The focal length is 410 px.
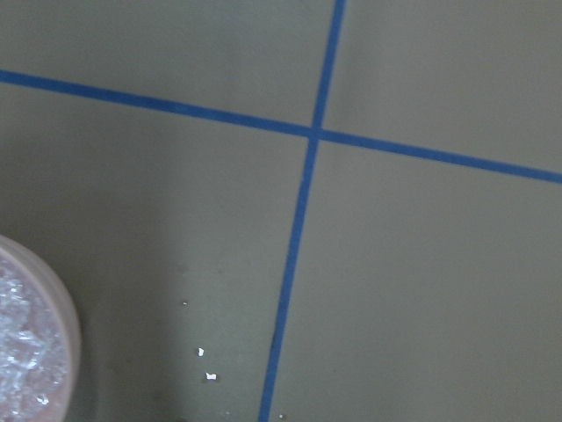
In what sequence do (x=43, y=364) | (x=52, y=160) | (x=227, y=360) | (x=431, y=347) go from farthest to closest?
(x=431, y=347), (x=227, y=360), (x=52, y=160), (x=43, y=364)

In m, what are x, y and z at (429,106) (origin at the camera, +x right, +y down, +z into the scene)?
(0.137, -0.096, 0.378)

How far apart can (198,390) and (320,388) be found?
0.114 m

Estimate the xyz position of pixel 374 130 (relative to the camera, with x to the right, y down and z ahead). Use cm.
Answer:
(8.5, -7.3, 37.3)

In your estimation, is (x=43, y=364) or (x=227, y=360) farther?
(x=227, y=360)

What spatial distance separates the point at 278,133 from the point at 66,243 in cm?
20.7

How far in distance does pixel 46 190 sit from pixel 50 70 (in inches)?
3.91

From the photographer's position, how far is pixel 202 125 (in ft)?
1.162

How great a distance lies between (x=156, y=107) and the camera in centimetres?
34.8

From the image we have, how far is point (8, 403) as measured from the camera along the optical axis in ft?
1.022

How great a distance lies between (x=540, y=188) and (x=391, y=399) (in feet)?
0.831

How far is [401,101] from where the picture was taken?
1.228 ft

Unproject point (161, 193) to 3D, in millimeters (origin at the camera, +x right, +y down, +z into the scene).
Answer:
(-106, -14, 354)

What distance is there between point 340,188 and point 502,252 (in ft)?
0.578

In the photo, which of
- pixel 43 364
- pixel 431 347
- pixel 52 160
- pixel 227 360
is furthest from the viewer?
pixel 431 347

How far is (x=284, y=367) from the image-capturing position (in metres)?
0.380

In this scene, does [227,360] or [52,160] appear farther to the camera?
[227,360]

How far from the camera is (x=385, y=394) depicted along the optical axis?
0.394m

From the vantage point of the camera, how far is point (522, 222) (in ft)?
1.308

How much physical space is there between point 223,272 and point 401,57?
0.835 ft

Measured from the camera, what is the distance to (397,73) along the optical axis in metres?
0.372

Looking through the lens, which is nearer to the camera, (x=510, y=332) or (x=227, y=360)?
(x=227, y=360)

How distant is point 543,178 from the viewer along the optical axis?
0.398 meters
